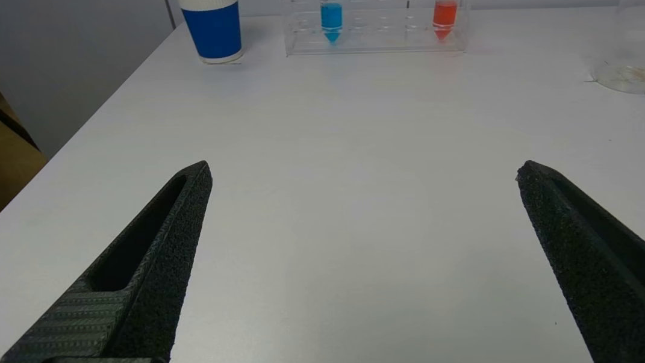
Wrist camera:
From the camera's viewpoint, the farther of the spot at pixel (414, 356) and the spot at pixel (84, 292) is the spot at pixel (414, 356).
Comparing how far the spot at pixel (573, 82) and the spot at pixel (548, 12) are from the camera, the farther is the spot at pixel (548, 12).
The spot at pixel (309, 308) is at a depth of two hundred thirty-seven millimetres.
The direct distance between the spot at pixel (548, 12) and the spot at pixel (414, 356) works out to six hundred thirty-nine millimetres.
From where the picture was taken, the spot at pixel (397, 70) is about four hundred eighty-one millimetres away.
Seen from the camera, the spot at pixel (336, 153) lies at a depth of three hundred fifty-four millimetres.
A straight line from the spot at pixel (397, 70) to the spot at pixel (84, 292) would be four hundred fifty-eight millimetres long.
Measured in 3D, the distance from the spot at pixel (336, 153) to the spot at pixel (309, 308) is one hundred fifty-seven millimetres.
